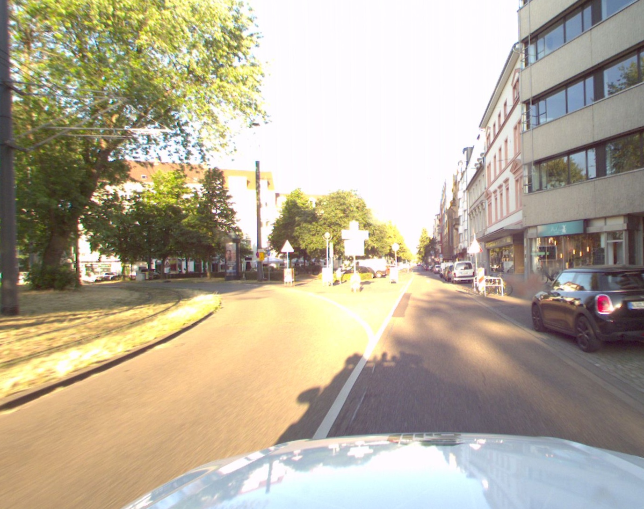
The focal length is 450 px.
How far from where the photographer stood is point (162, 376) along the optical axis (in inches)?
288

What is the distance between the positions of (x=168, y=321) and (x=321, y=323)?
16.4 ft

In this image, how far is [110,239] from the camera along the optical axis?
30812 millimetres

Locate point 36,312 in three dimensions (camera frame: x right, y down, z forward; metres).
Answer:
(-9.02, 1.90, 17.28)

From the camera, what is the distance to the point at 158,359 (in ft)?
29.1

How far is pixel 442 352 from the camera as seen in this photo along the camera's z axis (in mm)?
7613

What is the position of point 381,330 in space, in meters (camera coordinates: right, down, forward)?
(1.45, 1.76, 10.43)

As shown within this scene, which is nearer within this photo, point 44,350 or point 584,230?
point 44,350

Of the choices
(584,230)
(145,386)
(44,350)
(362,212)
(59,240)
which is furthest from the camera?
(362,212)

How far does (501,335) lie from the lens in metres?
9.10

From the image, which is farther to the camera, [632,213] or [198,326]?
[632,213]

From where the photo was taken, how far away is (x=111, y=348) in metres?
9.91

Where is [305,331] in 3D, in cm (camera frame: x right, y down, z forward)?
(-28, 182, 1112)

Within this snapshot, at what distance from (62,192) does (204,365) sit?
2099 centimetres

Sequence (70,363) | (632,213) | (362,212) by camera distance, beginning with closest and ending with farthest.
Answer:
(70,363) → (632,213) → (362,212)

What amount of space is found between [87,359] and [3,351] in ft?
9.08

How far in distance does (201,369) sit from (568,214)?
2210 cm

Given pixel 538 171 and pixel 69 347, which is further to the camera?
pixel 538 171

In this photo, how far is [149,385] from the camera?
6.86 m

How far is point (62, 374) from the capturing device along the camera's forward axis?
25.2 ft

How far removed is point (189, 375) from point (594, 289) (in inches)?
255

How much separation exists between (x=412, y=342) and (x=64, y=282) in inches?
942

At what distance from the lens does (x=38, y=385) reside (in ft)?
23.0
